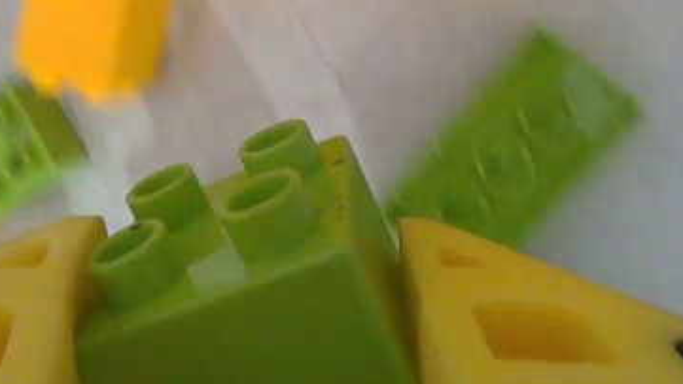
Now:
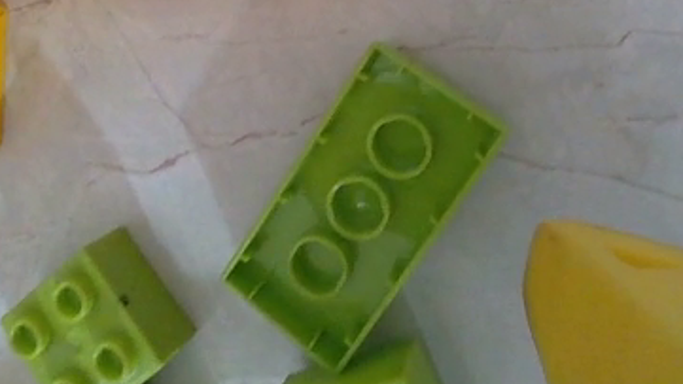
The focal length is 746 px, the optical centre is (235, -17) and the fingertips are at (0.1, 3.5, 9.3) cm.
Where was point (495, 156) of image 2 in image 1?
[625, 138]
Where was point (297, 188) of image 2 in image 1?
[451, 142]
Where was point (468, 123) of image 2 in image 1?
[608, 106]
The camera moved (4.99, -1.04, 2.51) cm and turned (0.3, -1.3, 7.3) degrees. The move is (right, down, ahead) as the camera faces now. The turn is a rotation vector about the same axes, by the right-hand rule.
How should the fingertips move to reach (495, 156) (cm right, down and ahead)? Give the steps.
In image 1: (625, 138)
Lens distortion: small
Without the rotation = (625, 138) rotated by (-0.3, 1.3, -7.3) degrees = (664, 91)
Parallax in x = 664 - 495 = 169 px
Pixels from centre = 664 - 235 = 429 px
Depth = (focal length * move right - pixels from centre * move ahead) / parallax = (746 * 4.99 - 429 * 2.51) / 169 = (3722.54 - 1076.79) / 169 = 2645.75 / 169 = 15.7 cm
Right of the camera = (x - centre x) * depth / focal length = (495 - 235) * 15.7 / 746 = 5.5 cm
Down from the camera = (y - centre y) * depth / focal length = (156 - (-17)) * 15.7 / 746 = 3.6 cm
From the fingertips = (right, down, depth) - fingertips = (5.5, 3.6, 15.7) - (0.1, 3.5, 9.3) = (5.4, 0.1, 6.4) cm
Between the fingers? no
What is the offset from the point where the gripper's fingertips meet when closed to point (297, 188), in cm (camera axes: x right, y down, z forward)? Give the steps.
In image 1: (451, 142)
Lens distortion: small
Without the rotation = (451, 142) rotated by (-0.3, 1.3, -7.3) degrees = (489, 117)
Parallax in x = 489 - 297 = 192 px
Pixels from centre = 489 - 235 = 254 px
Depth = (focal length * move right - pixels from centre * move ahead) / parallax = (746 * 4.99 - 254 * 2.51) / 192 = (3722.54 - 637.54) / 192 = 3085 / 192 = 16.1 cm
Right of the camera = (x - centre x) * depth / focal length = (297 - 235) * 16.1 / 746 = 1.3 cm
Down from the camera = (y - centre y) * depth / focal length = (188 - (-17)) * 16.1 / 746 = 4.4 cm
From the fingertips = (right, down, depth) - fingertips = (1.3, 4.4, 16.1) - (0.1, 3.5, 9.3) = (1.2, 0.9, 6.8) cm
Between the fingers? no
